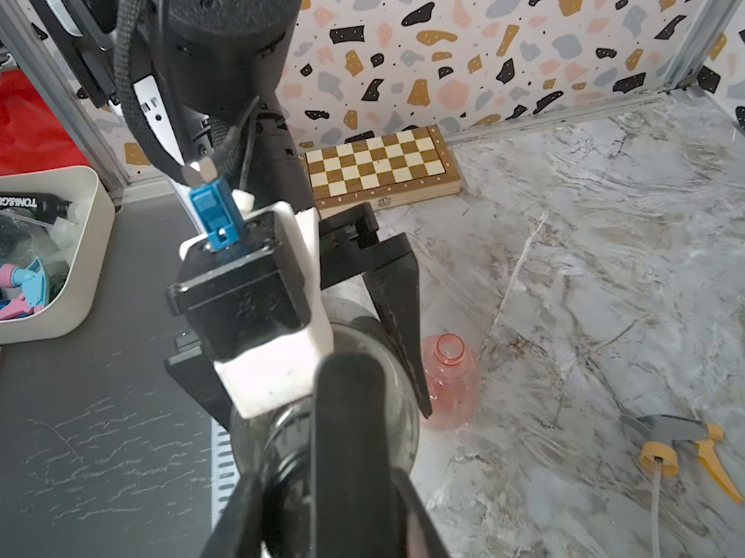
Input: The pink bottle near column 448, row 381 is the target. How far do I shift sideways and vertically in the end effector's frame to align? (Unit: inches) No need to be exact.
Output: It's 5 in right and 8 in down.
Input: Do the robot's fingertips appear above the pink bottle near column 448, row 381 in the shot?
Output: No.
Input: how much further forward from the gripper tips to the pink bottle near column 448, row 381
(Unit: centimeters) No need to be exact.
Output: 26 cm in the pointing direction.
